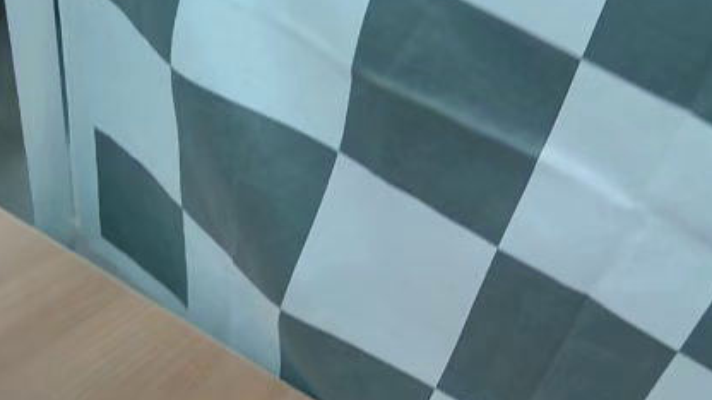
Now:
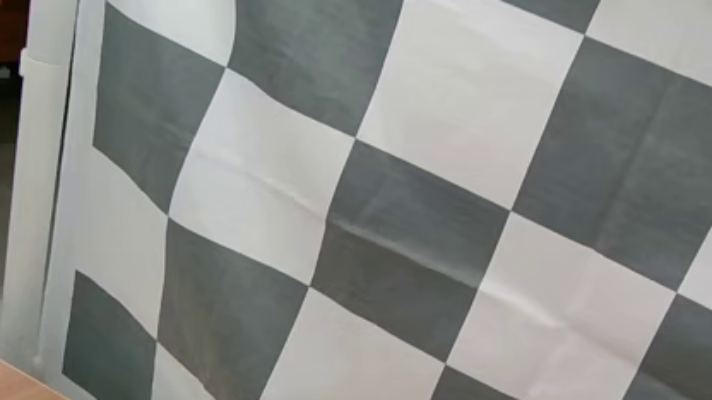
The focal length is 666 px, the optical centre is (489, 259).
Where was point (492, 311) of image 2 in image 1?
[554, 187]
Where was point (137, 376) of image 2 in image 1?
[170, 246]
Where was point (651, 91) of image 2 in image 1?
out of view
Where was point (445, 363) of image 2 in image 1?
[498, 246]
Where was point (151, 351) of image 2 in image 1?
[178, 219]
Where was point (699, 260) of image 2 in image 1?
out of view
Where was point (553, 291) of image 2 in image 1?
[633, 165]
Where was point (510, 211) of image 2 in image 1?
[581, 59]
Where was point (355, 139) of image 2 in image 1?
out of view
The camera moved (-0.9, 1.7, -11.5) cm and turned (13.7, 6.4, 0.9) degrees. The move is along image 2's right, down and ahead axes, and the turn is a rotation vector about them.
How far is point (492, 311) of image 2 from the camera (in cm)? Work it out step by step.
Same point in image 1: (554, 187)
Lens distortion: small
Corrected for the turn = (554, 187) rotated by (-13.7, -6.4, -0.9) degrees = (479, 347)
Shift in y = 347 - 311 = 36 px
Pixels from centre = 347 - 259 = 88 px
Depth = (focal length * move down - pixels from centre * move ahead) / shift = (666 * 1.7 - 88 * (-11.5)) / 36 = (1132.2 - (-1012)) / 36 = 2144.2 / 36 = 59.6 cm
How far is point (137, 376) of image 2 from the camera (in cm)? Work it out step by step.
Same point in image 1: (170, 246)
Lens distortion: small
Corrected for the turn = (170, 246) rotated by (-13.7, -6.4, -0.9) degrees = (64, 418)
Shift in x = 64 - 137 = -73 px
Pixels from centre = 64 - 489 = -425 px
Depth = (focal length * move right - pixels from centre * move ahead) / shift = (666 * (-0.9) - (-425) * (-11.5)) / (-73) = (-599.4 - 4887.5) / (-73) = -5486.9 / (-73) = 75.2 cm
